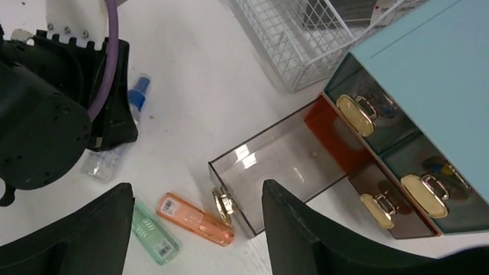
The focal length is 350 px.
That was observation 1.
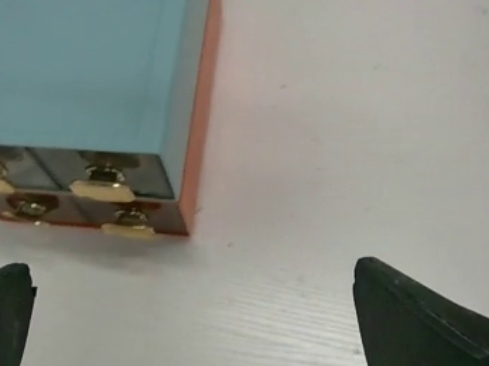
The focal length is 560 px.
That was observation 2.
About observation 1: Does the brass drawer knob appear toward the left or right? Right.
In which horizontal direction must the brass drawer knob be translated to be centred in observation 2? Right.
